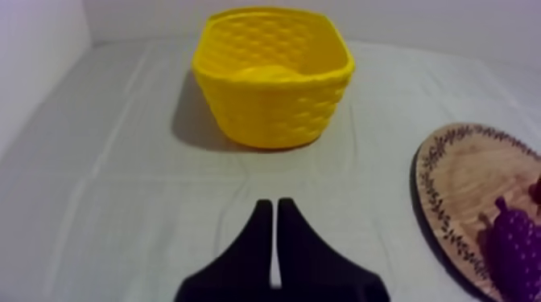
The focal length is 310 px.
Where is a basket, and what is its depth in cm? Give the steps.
Pixel: (274, 120)
Endpoints: (195, 78), (350, 78)
Apparent size = 350 − 195 = 155 px
Physical size ≈ 17.7 cm
Depth = focal length × physical size / apparent size = 310 × 17.7 / 155 = 35.4 cm
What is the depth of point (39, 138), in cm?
41.0
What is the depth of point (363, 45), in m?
0.665
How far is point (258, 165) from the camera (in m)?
0.382
